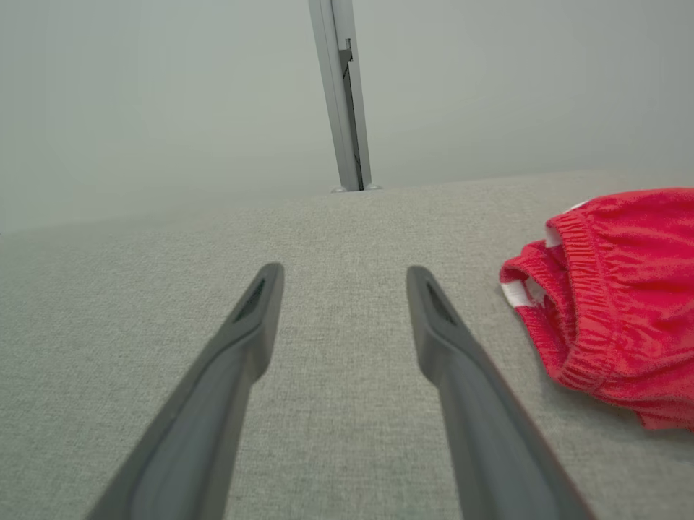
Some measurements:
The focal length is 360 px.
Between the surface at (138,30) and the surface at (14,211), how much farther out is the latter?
11.0 inches

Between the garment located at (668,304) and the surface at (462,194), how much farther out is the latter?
8.3 inches

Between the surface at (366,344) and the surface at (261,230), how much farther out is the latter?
5.7 inches

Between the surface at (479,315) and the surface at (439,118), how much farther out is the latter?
15.8 inches

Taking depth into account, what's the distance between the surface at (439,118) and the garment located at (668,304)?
21.1 inches

